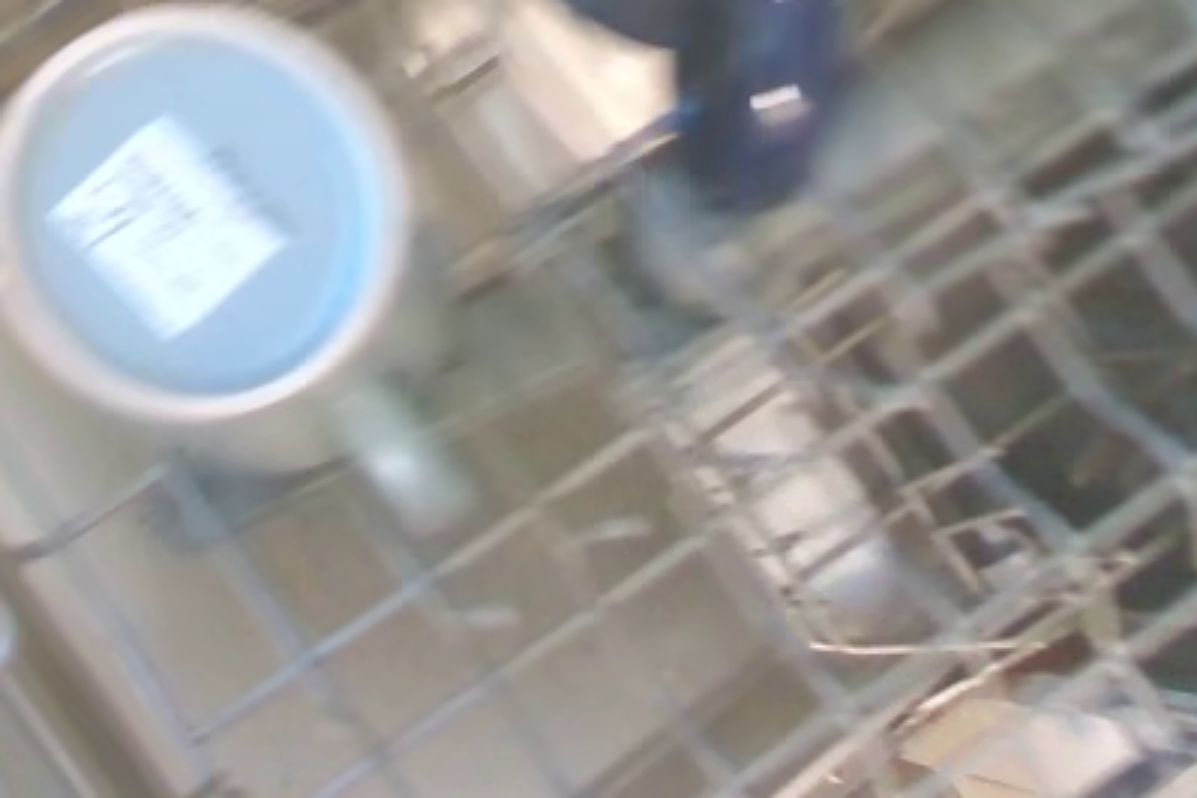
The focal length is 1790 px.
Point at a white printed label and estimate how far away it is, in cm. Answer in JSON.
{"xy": [172, 232], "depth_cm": 33.0}
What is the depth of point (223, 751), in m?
0.687
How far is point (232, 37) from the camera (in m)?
0.327
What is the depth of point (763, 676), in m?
0.715
